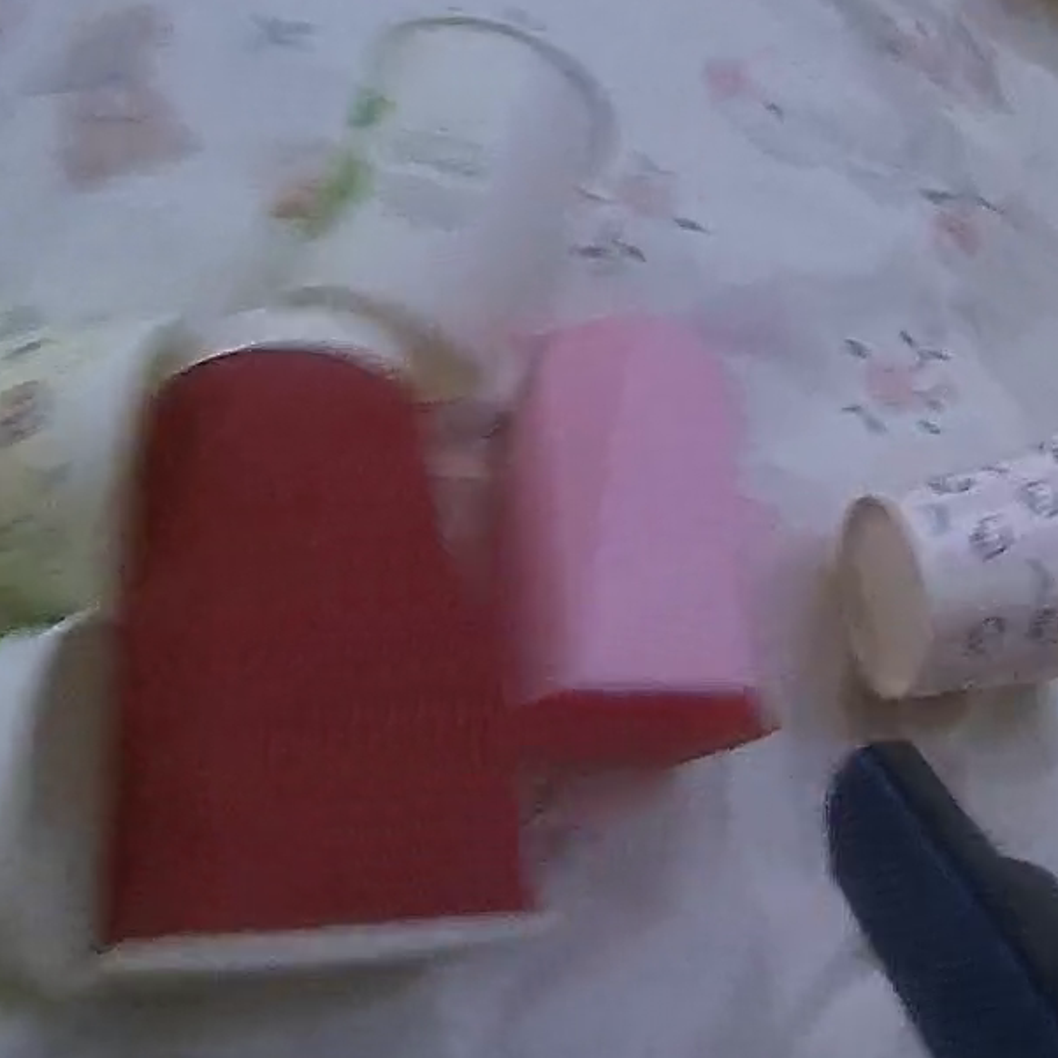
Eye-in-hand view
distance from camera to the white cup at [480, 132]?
24.8 centimetres.
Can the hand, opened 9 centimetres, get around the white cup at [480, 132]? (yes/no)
Yes.
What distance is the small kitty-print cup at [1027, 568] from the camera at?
22.3 centimetres.
